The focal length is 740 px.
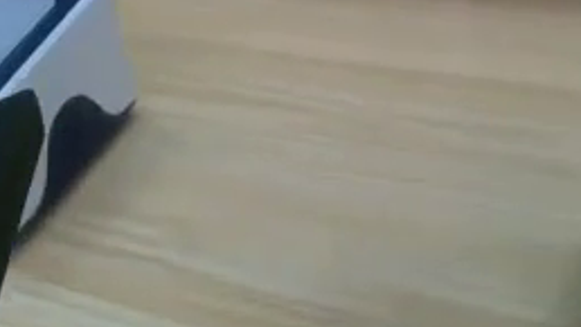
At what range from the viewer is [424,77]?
0.372 metres

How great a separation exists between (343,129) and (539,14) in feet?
0.491

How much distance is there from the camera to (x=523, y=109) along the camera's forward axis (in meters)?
0.342

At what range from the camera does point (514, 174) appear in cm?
30.5

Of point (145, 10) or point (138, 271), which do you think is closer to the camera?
point (138, 271)

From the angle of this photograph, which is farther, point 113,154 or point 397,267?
point 113,154

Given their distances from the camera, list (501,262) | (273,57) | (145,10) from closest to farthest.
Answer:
(501,262) < (273,57) < (145,10)

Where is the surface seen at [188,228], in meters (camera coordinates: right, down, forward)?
(-0.041, 0.026, 0.298)

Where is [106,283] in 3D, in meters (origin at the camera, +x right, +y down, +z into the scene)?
(-0.069, 0.045, 0.278)

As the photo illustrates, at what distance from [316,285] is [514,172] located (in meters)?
0.100

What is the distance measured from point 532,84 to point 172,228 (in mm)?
185

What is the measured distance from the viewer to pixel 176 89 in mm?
385

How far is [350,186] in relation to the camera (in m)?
0.309

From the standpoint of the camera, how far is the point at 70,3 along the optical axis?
0.311 meters

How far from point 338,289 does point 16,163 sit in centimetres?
17.3

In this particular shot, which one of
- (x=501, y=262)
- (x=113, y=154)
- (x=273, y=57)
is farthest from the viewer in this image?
(x=273, y=57)

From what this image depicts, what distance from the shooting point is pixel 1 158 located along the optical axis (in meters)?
0.103

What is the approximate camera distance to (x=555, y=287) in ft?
0.839

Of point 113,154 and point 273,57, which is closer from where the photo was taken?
point 113,154

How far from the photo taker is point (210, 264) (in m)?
0.281

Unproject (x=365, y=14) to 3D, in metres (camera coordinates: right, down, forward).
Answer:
(0.044, -0.088, 0.435)

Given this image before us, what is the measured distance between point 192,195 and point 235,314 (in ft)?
0.233

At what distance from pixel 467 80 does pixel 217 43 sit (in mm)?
144
